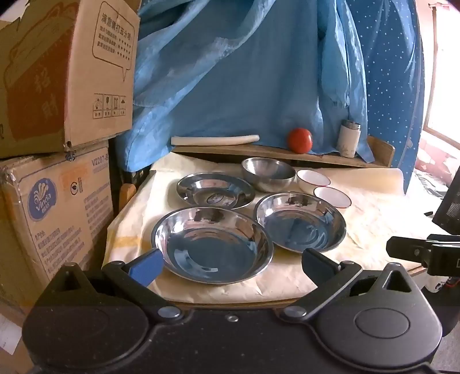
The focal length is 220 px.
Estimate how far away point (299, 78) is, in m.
0.48
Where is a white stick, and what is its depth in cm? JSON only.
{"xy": [214, 139], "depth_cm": 52.0}
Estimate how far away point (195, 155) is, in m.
0.54
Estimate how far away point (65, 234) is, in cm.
18.9
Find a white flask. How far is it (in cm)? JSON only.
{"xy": [349, 138], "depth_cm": 55.5}
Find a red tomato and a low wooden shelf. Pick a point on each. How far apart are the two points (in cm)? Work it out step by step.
Red tomato: pixel (300, 140), depth ~ 52.8 cm
Low wooden shelf: pixel (258, 151), depth ~ 53.4 cm
Gap across the image ~ 11.4 cm
Depth gap = 53.4 - 52.8 = 0.6 cm
Straight-line distance = sqrt(gap across the image**2 + depth gap**2) = sqrt(11.4**2 + 0.6**2) = 11.4 cm
